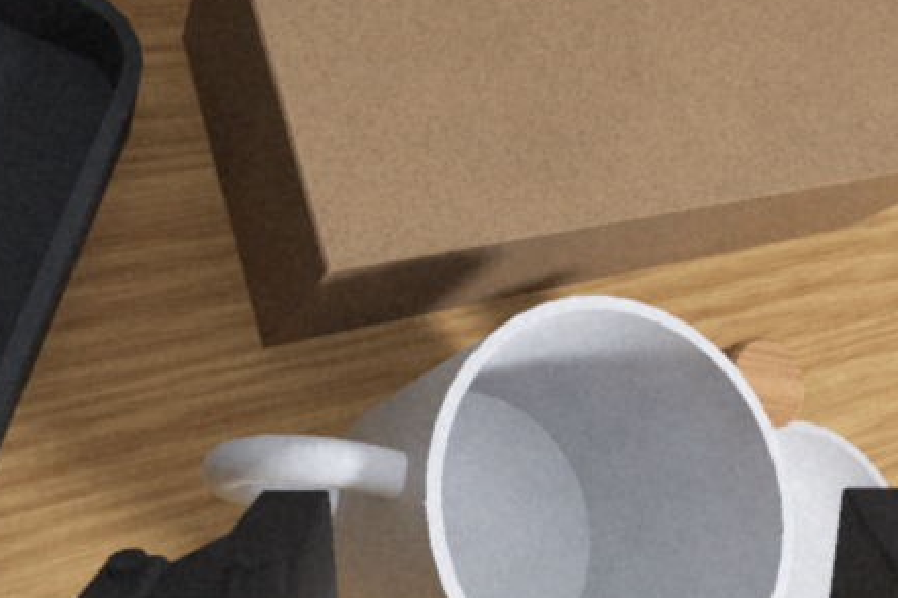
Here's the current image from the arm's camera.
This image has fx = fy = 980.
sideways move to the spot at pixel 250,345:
left 3.3 inches
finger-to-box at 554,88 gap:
5.9 inches
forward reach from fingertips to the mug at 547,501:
5.5 inches
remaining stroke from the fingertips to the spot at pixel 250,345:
5.4 inches
